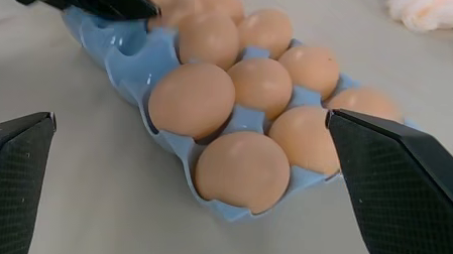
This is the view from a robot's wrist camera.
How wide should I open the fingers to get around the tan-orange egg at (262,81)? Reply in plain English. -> The tan-orange egg at (262,81): about 0.038 meters.
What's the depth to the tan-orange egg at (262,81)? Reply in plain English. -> Approximately 0.227 meters.
